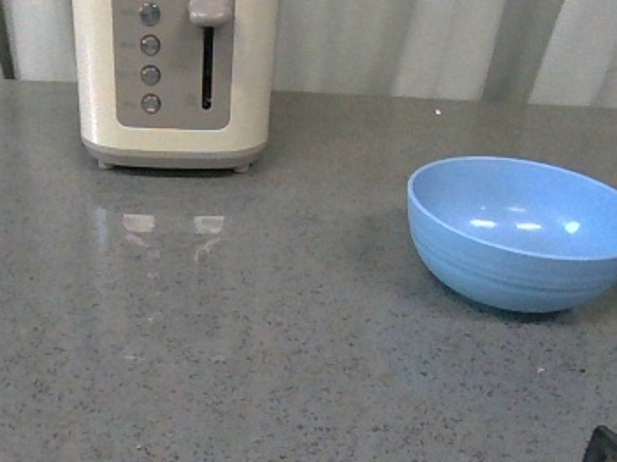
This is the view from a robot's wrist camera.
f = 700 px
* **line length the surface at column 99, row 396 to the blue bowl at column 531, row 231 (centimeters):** 32.2
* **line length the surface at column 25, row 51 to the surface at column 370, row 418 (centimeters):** 62.7
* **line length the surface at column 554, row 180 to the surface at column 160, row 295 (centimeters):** 27.9
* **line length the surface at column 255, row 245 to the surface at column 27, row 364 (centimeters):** 18.8
